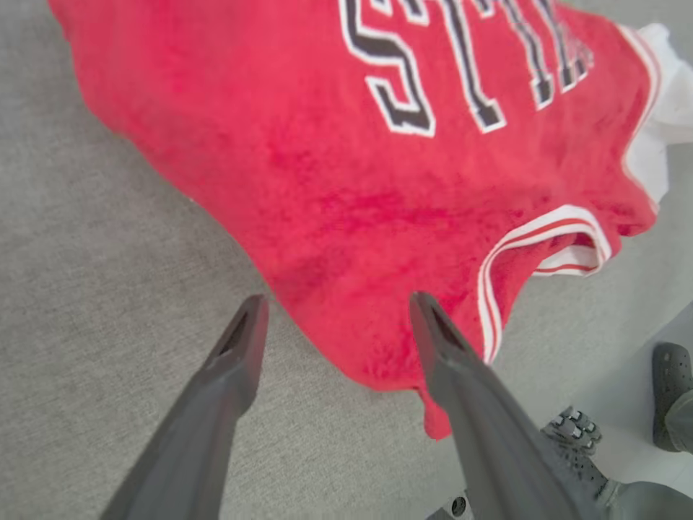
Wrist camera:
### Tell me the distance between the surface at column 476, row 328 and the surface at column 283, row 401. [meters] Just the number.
0.095

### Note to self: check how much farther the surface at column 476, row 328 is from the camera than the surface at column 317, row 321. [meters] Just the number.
0.023

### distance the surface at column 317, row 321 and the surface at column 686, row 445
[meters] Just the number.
1.080

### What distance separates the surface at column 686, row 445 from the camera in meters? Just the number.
0.775

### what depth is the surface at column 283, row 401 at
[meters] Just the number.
0.164

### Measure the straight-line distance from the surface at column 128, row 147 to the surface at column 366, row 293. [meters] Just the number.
0.112

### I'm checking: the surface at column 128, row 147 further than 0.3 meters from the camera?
no

